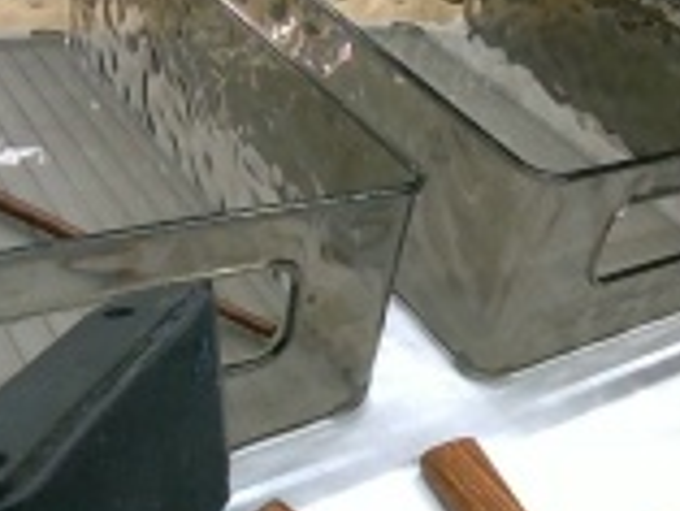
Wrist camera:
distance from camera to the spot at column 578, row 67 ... 0.44 metres
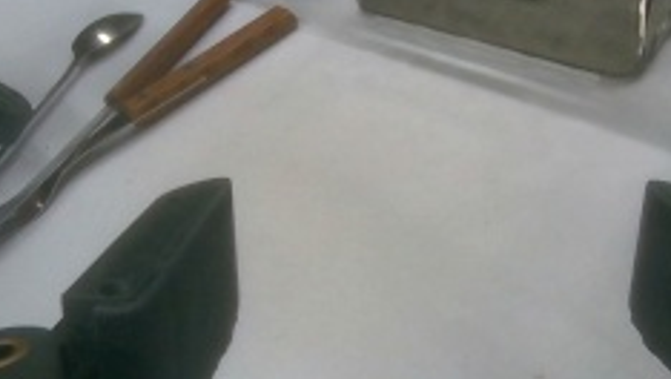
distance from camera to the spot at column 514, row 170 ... 0.22 metres
